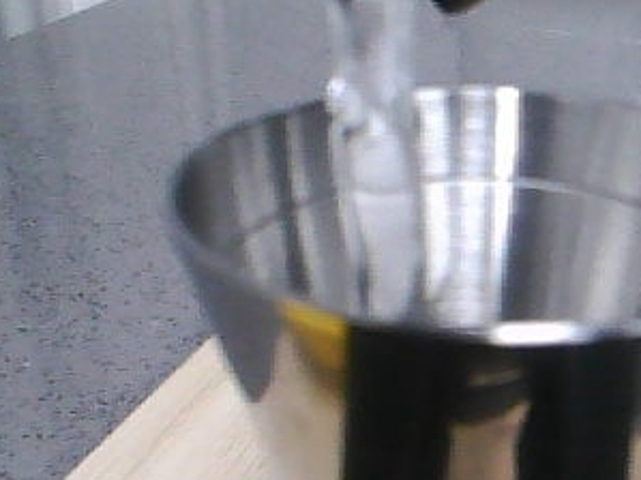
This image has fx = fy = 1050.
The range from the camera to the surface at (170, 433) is 32.6 centimeters.
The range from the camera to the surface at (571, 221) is 9.6 centimeters.
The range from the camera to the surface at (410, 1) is 9.5 centimeters.
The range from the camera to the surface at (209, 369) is 35.5 centimeters.
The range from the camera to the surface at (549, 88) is 67.1 centimeters.
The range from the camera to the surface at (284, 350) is 6.4 centimeters.
